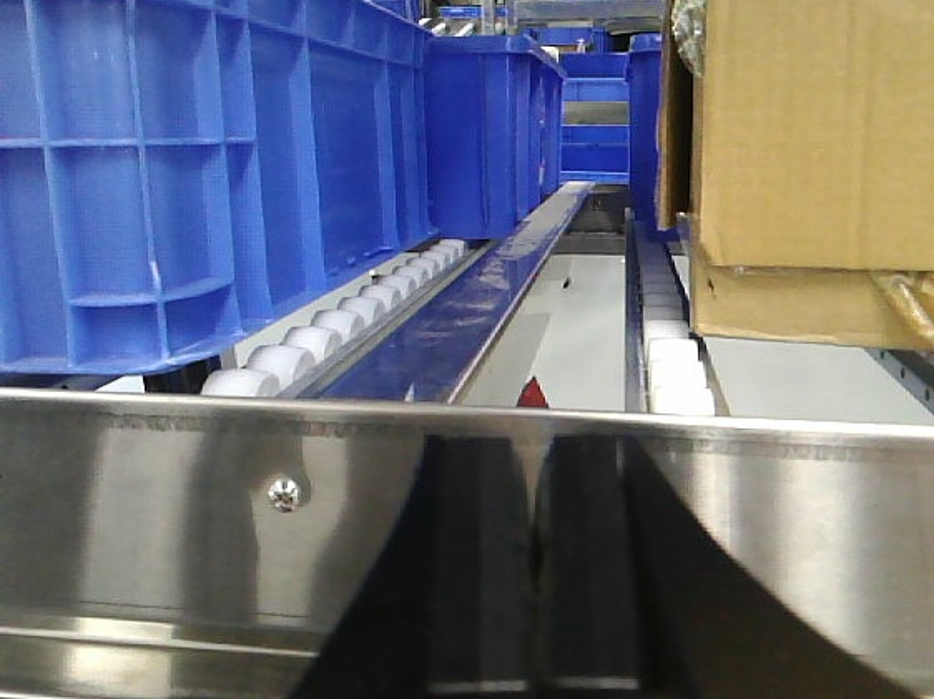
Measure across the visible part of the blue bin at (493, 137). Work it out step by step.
Real size ≈ 16.3 cm
Endpoints: (493, 37), (493, 236)
Apparent size = 236 - 37 = 199 px
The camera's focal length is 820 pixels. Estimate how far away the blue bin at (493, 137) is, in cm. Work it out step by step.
Distance = focal length * real size / apparent size = 820 * 16.3 / 199 = 67.2 cm
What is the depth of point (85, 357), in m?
0.286
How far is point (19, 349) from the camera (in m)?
0.289
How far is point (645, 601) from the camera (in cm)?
7.9
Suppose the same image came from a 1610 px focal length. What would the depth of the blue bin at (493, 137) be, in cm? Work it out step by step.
Distance = focal length * real size / apparent size = 1610 * 16.3 / 199 = 131.9 cm
